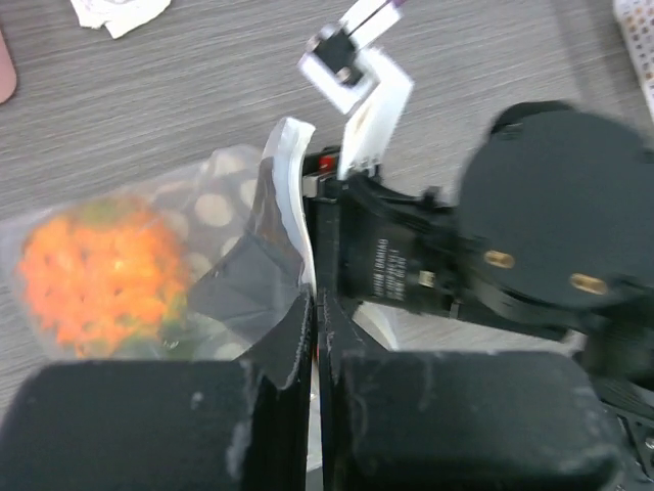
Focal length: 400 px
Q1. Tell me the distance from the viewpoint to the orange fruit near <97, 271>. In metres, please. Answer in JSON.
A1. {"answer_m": 0.336}

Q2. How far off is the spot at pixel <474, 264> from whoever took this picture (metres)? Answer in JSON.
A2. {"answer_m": 0.108}

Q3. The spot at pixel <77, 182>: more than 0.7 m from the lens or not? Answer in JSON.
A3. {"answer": false}

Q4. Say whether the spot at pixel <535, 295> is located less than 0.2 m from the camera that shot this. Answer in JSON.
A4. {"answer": true}

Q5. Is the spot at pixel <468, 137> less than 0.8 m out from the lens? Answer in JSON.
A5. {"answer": true}

